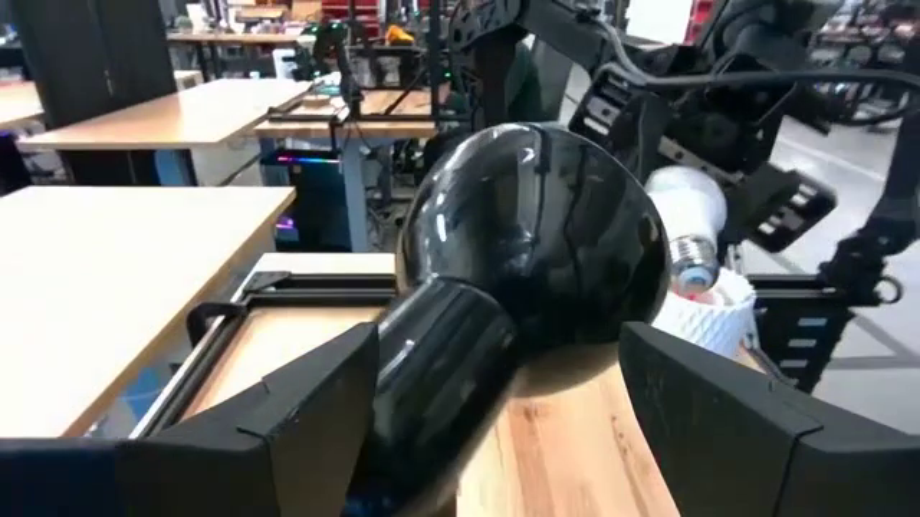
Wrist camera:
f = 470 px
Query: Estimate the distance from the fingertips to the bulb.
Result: About 21.5cm.
